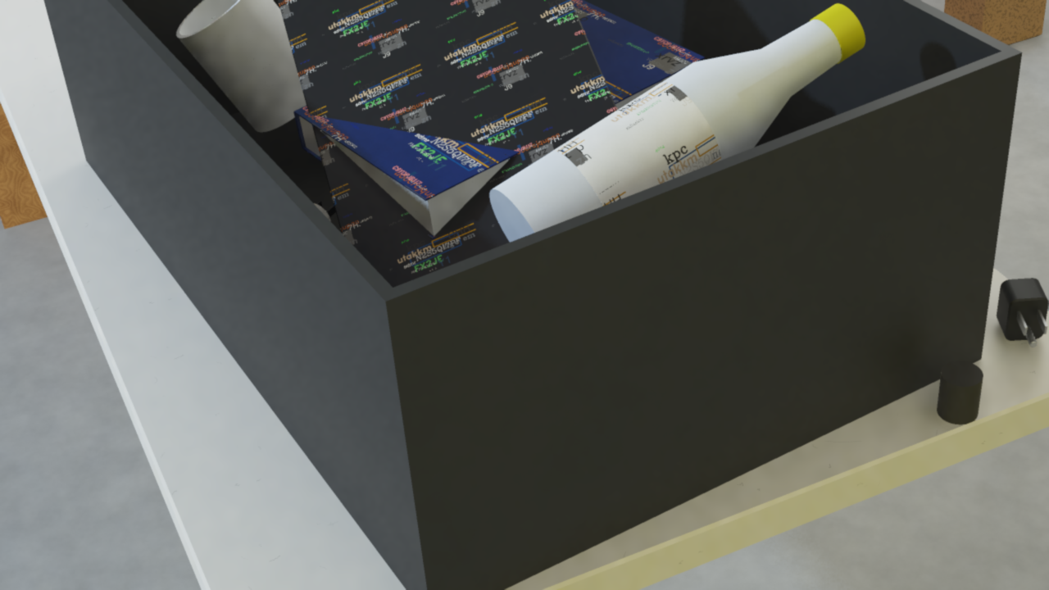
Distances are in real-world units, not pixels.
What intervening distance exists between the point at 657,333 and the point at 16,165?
1.693 m

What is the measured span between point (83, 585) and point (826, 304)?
112.5cm

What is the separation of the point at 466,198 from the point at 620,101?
12.0 centimetres

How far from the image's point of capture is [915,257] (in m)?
0.938

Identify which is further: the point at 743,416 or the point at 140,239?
the point at 140,239

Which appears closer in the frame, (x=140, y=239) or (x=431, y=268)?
(x=431, y=268)

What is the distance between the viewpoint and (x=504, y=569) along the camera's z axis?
0.884m

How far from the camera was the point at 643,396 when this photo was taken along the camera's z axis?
873 mm

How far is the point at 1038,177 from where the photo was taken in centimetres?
230.5

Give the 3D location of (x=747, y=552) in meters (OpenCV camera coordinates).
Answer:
(0.243, 0.281, 1.746)

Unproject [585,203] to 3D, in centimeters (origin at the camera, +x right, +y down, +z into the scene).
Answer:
(3.3, -4.9, 85.3)

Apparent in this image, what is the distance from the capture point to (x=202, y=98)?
0.915 metres

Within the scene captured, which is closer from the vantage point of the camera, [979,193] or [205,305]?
[979,193]

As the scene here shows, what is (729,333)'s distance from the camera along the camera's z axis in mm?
885

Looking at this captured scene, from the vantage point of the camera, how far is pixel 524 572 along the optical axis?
35.19 inches

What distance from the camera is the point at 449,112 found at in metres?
0.980

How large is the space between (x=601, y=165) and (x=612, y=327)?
9.0cm
